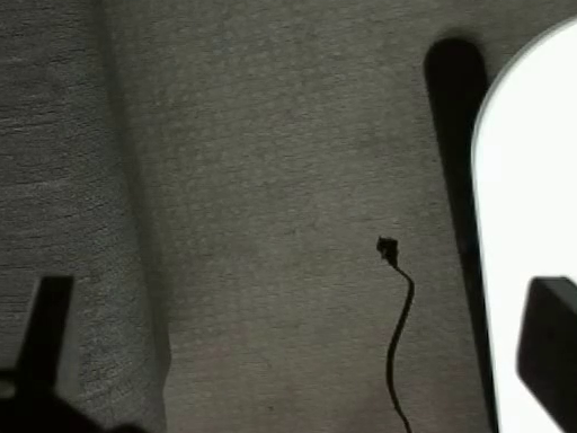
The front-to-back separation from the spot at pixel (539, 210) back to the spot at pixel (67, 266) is three hundred forty-six millimetres.
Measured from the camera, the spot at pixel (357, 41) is one thousand two hundred sixty-one millimetres away.
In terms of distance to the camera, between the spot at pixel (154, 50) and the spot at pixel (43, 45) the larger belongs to the spot at pixel (154, 50).
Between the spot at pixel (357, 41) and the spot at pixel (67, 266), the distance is six hundred five millimetres.
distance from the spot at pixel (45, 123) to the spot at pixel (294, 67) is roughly five hundred twenty-four millimetres
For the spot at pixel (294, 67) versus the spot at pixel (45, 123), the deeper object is the spot at pixel (294, 67).
